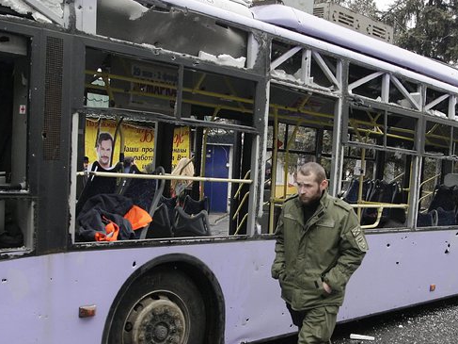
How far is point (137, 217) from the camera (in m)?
4.76
